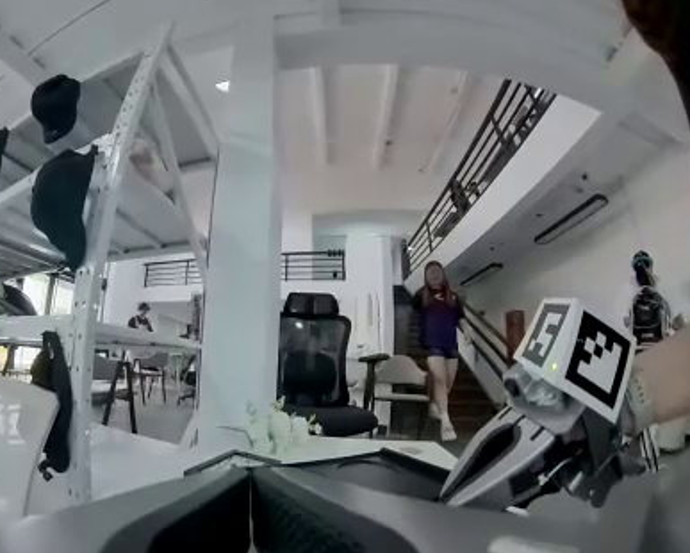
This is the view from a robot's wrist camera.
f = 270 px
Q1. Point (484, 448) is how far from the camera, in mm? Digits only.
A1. 213

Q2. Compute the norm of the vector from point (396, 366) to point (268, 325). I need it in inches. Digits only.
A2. 82.5

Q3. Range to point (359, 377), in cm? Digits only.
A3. 266.1

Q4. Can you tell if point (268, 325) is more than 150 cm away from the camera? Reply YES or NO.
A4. NO

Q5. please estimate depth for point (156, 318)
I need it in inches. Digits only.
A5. 187.3

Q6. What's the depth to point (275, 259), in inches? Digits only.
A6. 37.2

